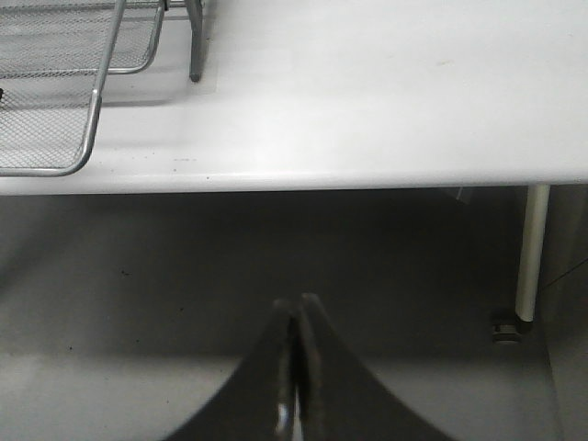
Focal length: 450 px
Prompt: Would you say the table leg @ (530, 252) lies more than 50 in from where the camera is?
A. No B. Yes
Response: A

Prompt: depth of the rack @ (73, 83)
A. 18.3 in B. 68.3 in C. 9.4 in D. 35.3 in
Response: A

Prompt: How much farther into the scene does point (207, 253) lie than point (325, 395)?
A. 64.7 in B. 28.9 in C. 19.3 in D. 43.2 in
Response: D

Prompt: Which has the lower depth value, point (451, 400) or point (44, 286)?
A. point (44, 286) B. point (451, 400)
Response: B

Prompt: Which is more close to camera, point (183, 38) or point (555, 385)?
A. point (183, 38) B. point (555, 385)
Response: A

